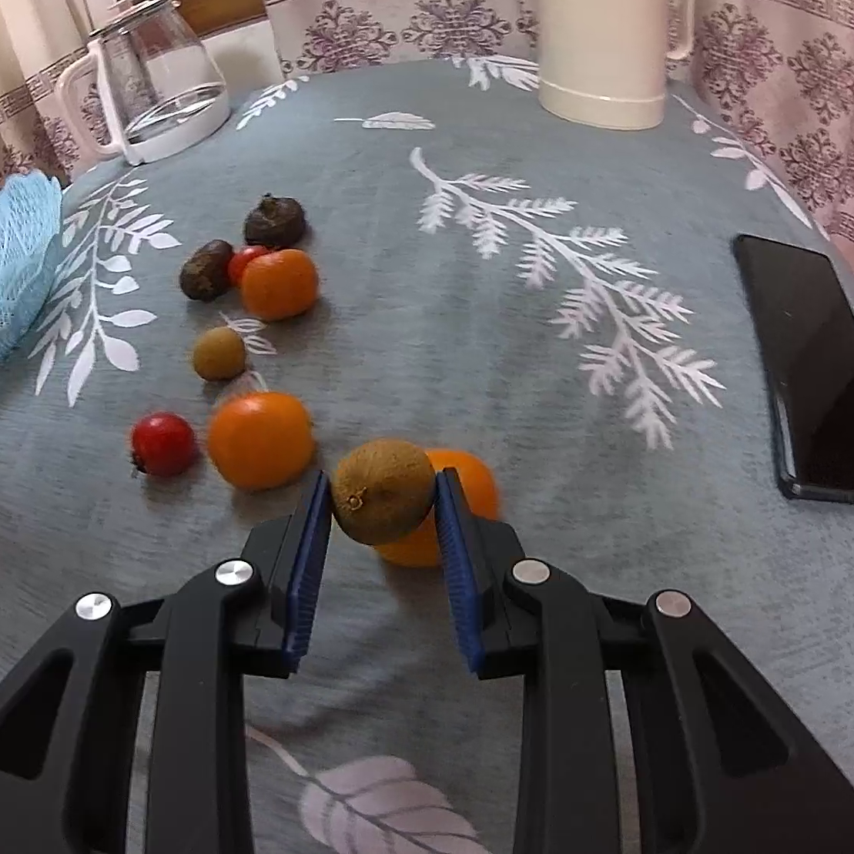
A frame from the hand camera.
Operator: Suppose a person claims the oval orange fruit seen at <260, 439> is farther from the lens than the small brown fruit seen at <384, 480>. Is that person wrong or right? Answer in JSON.
Robot: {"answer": "right"}
Operator: If a background remover erased everything farther away than the nearer of the oval orange fruit seen at <260, 439> and the small brown fruit seen at <384, 480>, would the oval orange fruit seen at <260, 439> survive? Answer in JSON.
Robot: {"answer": "no"}
